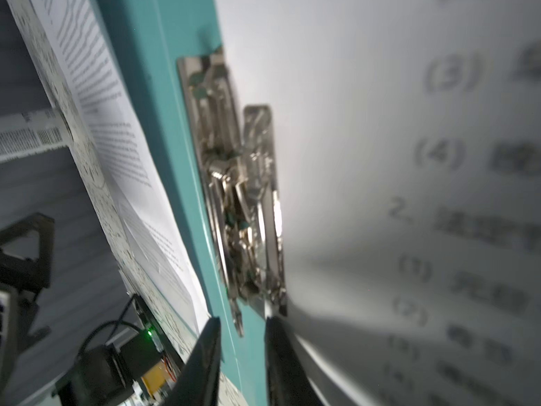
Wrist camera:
Which way is the metal clip located at x=239, y=194 from the hand, and how far along each of the hand's axes? Answer: Left by 0.0 cm, then up by 5.4 cm, then forward by 0.5 cm.
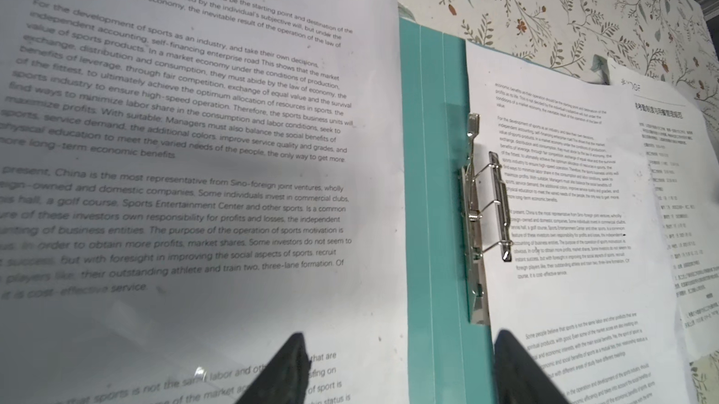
Which way is the files located at x=198, y=112 from the hand, and how far along each of the hand's axes? Answer: Left by 10.0 cm, then up by 4.3 cm, then forward by 9.2 cm.
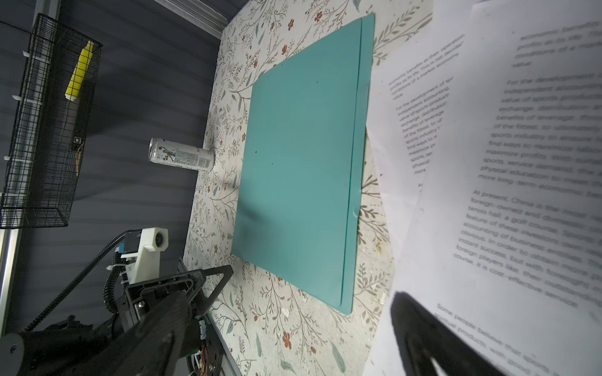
Which way is the files located at x=505, y=163 from the hand, and how far along each of the hand's axes? Answer: Right by 14.3 cm, then up by 3.6 cm, then forward by 6.6 cm.
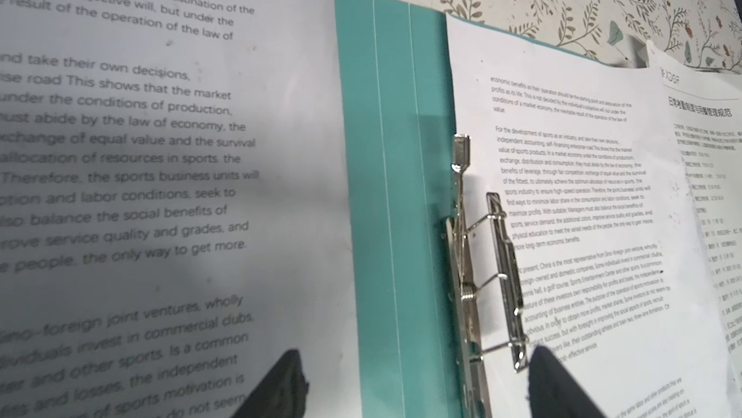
Which way is the shiny metal clip located at x=478, y=398 from the hand, and how far along each of the hand's axes? Answer: Right by 2.8 cm, then down by 6.7 cm, then forward by 3.5 cm.
